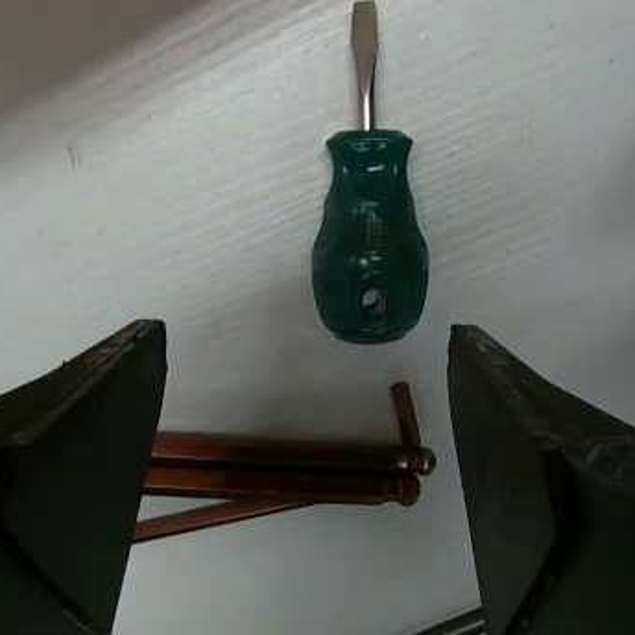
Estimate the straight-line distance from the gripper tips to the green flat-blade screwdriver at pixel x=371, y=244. 5.8 centimeters
